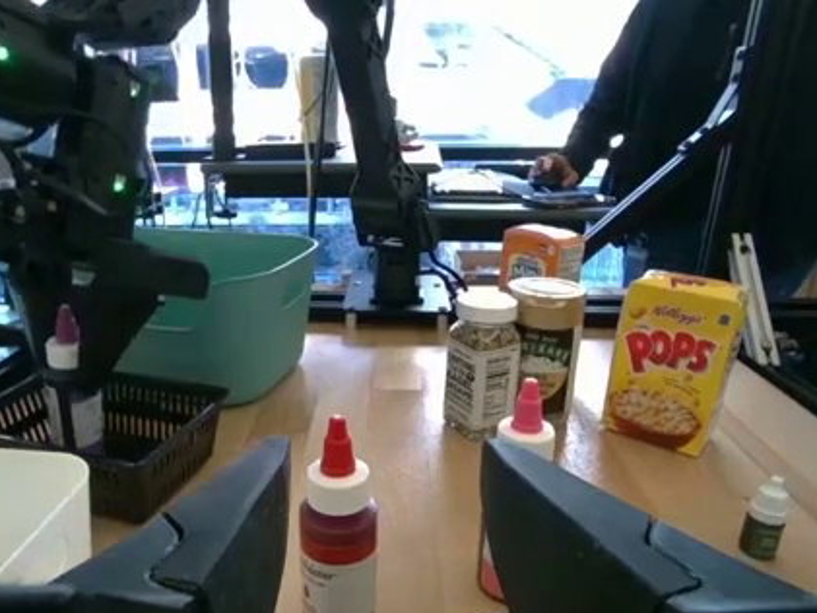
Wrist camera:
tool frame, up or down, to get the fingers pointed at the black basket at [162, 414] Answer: down
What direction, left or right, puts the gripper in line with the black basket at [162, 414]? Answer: left
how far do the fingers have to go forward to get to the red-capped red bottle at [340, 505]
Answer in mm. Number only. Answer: 130
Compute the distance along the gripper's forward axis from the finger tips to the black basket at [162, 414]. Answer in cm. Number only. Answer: 33.2
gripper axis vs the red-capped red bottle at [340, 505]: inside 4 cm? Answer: nope
